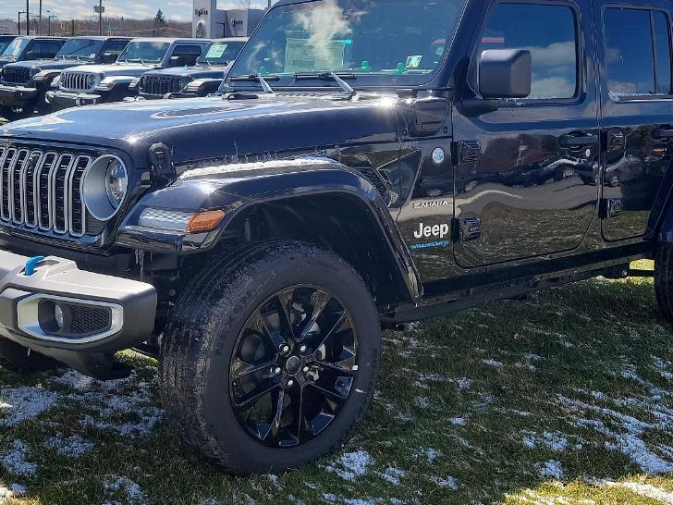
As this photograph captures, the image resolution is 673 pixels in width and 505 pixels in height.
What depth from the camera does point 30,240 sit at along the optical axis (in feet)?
11.4

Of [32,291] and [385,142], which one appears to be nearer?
[32,291]

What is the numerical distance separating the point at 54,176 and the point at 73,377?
140cm

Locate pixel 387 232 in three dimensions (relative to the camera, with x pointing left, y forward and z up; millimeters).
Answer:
(-209, 3476, 81)

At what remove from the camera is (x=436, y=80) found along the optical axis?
12.5 feet

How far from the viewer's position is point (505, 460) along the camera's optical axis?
3.56 m

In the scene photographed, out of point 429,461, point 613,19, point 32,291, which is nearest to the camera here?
point 32,291

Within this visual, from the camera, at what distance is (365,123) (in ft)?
11.8

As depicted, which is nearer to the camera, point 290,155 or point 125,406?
point 290,155

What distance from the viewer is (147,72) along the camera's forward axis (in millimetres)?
13908

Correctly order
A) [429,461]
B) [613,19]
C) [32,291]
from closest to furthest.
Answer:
[32,291]
[429,461]
[613,19]

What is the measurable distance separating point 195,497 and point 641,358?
2.94 meters

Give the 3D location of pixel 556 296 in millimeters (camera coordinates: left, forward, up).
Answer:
(-1617, 6249, -321)

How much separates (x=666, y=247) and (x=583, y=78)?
1.33 m

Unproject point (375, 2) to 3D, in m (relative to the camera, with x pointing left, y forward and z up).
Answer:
(-0.20, 4.27, 1.26)

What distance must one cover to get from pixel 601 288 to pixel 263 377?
4041 mm

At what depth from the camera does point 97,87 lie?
1396 cm

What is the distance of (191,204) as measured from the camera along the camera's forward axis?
293 centimetres

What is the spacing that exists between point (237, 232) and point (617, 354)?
105 inches

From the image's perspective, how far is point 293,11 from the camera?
472 centimetres

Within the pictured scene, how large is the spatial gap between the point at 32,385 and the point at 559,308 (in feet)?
11.5

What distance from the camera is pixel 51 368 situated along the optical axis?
4.35 m
